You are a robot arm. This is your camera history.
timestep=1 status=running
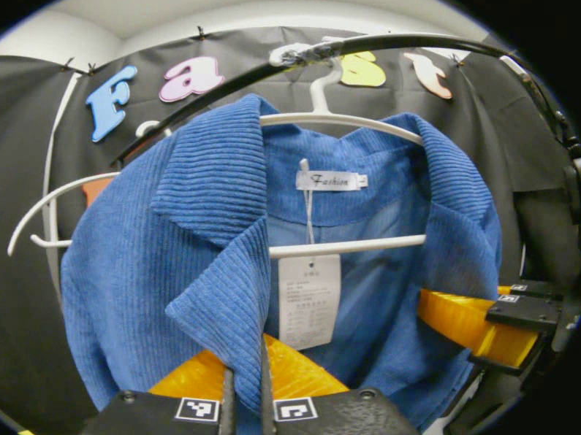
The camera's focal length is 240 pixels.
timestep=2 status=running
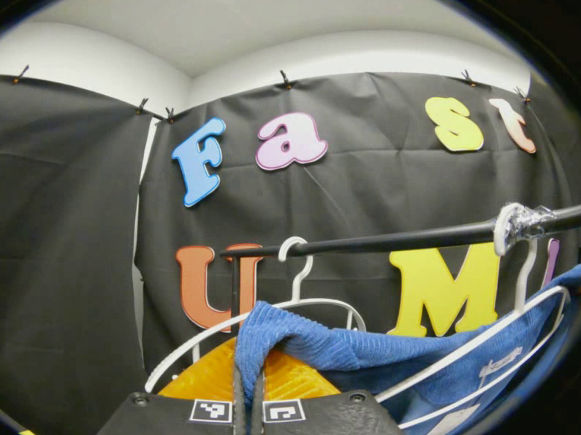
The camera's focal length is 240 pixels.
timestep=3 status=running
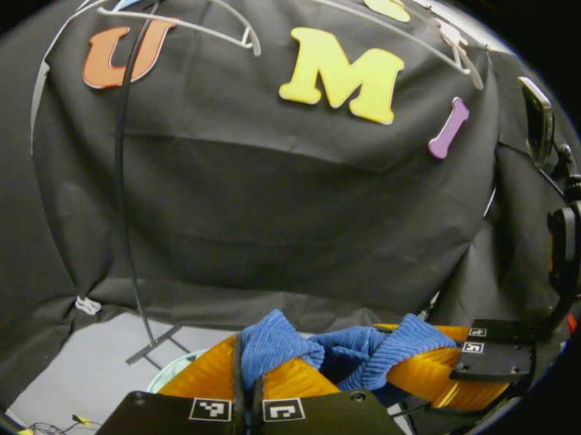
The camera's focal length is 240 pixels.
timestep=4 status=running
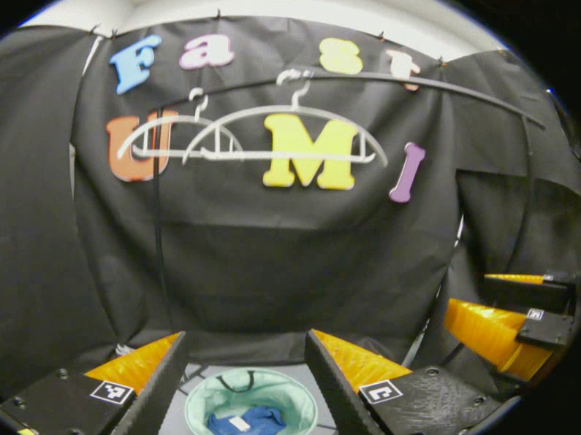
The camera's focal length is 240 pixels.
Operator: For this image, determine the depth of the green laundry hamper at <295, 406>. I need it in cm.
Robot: The green laundry hamper at <295, 406> appears at a camera distance of 43.5 cm.
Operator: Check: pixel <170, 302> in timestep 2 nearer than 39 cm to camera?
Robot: No.
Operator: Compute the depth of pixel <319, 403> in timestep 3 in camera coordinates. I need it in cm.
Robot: In camera coordinates, pixel <319, 403> in timestep 3 has a depth of 5.7 cm.
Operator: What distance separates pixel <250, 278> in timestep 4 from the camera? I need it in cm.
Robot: The photo places pixel <250, 278> in timestep 4 at a depth of 81.8 cm.
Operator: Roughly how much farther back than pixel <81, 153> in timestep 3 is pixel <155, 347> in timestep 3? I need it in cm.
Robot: Relative to pixel <81, 153> in timestep 3, pixel <155, 347> in timestep 3 is further back by 16.8 cm.
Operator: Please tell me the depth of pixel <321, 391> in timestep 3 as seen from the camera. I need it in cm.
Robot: Judging by eye, pixel <321, 391> in timestep 3 is 7.1 cm from the camera.
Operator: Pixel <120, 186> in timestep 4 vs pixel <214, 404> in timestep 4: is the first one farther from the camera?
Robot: Yes.
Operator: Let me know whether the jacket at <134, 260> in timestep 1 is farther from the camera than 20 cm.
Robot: No.
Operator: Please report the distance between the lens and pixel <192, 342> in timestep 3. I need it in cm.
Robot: Pixel <192, 342> in timestep 3 has a depth from the camera of 68.7 cm.
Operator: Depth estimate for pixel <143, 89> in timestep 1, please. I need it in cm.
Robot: The camera depth at pixel <143, 89> in timestep 1 is 53.6 cm.
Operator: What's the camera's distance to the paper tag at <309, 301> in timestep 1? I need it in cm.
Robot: The paper tag at <309, 301> in timestep 1 is at a depth of 14.3 cm.
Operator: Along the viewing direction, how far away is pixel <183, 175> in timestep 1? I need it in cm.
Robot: Pixel <183, 175> in timestep 1 has a depth from the camera of 10.6 cm.
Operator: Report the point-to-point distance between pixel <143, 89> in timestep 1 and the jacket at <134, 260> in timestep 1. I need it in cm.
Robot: Going straight from pixel <143, 89> in timestep 1 to the jacket at <134, 260> in timestep 1 covers 76.9 cm.
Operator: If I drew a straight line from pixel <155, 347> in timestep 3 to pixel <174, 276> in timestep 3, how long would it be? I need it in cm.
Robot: The vector from pixel <155, 347> in timestep 3 to pixel <174, 276> in timestep 3 has a length of 32.4 cm.
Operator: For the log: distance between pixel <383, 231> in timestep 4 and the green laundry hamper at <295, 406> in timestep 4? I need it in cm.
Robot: The distance from pixel <383, 231> in timestep 4 to the green laundry hamper at <295, 406> in timestep 4 is 76.1 cm.
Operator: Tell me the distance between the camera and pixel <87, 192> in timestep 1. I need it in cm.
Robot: The distance between the lens and pixel <87, 192> in timestep 1 is 51.4 cm.
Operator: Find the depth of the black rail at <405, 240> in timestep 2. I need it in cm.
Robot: The depth of the black rail at <405, 240> in timestep 2 is 17.3 cm.
